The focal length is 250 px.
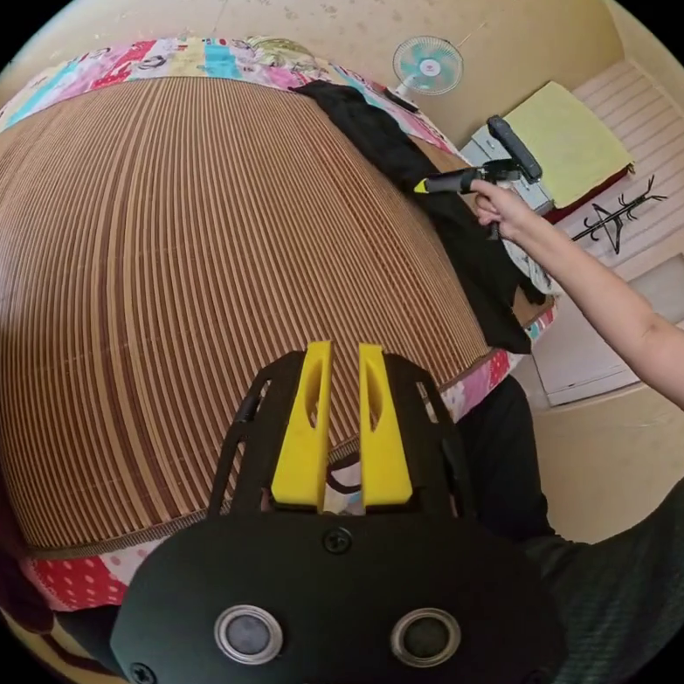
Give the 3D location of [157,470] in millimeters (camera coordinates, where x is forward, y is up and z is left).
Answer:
(139, -95, 140)

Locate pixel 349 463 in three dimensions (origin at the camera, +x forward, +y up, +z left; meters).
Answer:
(0.222, -0.118, -0.007)

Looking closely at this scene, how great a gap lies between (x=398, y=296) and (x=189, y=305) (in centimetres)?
25.8

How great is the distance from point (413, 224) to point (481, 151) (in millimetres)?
2130

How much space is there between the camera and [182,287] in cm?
19.4

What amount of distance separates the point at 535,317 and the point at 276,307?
0.824 meters

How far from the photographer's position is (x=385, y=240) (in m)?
0.362

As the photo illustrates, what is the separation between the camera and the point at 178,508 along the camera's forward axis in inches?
5.37

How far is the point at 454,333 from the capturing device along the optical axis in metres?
0.366

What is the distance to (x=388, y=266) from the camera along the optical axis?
1.126ft

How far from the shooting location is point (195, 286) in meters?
0.202

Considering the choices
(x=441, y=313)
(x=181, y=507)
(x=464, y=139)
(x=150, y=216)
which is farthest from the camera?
(x=464, y=139)

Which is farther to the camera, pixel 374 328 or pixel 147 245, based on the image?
pixel 374 328

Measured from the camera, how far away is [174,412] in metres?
0.162

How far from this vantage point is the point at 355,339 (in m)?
0.269

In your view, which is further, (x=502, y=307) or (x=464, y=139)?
(x=464, y=139)

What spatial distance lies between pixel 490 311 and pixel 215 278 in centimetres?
47.0

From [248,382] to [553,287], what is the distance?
0.839m

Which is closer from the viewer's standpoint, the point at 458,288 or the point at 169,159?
the point at 169,159

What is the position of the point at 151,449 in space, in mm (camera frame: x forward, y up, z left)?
(142, -80, 145)

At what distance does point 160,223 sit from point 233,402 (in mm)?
202

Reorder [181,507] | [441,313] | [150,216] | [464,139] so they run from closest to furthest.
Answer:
[181,507], [150,216], [441,313], [464,139]

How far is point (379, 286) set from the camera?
12.64 inches
